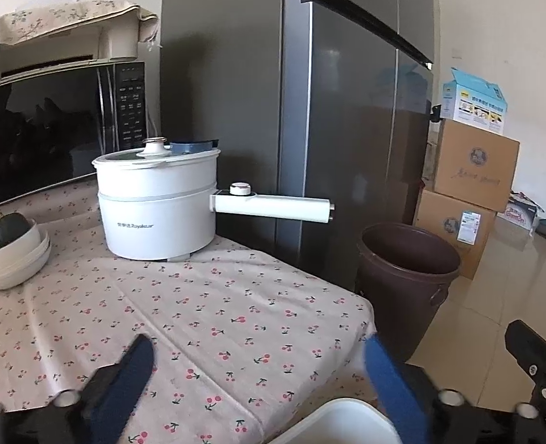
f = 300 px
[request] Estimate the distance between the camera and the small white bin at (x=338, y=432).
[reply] 30.6 cm
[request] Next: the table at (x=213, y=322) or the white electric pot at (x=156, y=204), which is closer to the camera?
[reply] the table
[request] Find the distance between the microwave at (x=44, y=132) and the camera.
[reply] 45.6 cm
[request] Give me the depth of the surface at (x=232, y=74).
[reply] 63.2 cm
